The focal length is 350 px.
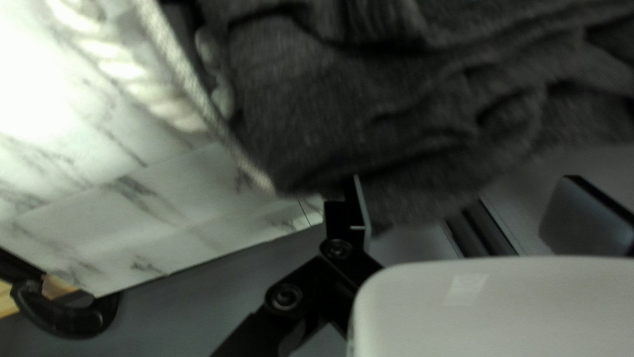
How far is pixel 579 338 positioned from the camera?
2.47 inches

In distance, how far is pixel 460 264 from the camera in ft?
0.260

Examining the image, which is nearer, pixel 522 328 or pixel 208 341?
pixel 522 328

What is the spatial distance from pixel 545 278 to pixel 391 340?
0.038 meters

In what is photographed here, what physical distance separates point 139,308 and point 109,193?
0.645 feet

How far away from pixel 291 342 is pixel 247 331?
0.49 inches

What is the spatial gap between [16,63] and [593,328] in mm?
305

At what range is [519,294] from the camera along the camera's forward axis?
0.071 meters

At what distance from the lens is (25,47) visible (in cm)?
21.7

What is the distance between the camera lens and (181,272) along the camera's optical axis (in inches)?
17.10

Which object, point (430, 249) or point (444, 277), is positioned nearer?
point (444, 277)

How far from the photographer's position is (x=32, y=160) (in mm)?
273

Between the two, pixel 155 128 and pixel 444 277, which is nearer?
pixel 444 277

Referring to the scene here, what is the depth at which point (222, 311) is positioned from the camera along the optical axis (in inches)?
15.74

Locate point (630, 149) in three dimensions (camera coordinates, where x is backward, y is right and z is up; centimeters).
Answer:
(-36.5, 34.0, 3.2)

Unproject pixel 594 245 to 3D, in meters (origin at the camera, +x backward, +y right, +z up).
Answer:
(-0.123, 0.102, -0.023)

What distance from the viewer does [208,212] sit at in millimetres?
354
